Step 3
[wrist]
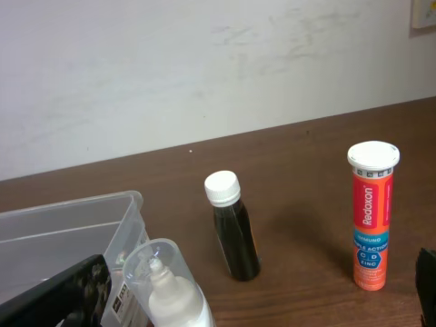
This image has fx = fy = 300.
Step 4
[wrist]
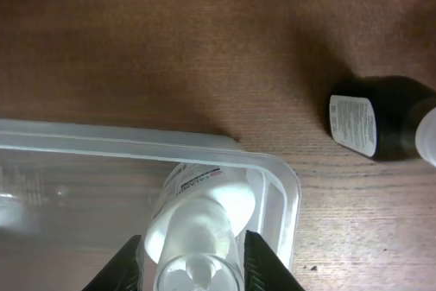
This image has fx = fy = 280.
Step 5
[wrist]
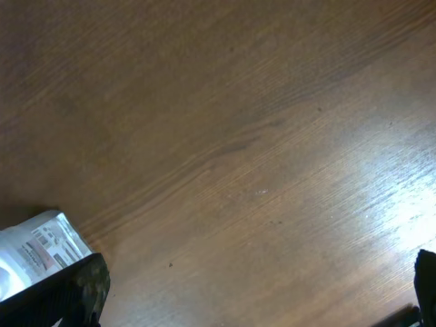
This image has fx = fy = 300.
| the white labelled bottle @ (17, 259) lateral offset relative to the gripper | Left: 21.6 centimetres. |
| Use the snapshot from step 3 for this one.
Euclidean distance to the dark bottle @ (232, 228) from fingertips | 17.6 centimetres. |
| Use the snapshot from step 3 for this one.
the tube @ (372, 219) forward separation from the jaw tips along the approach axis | 11.3 centimetres. |
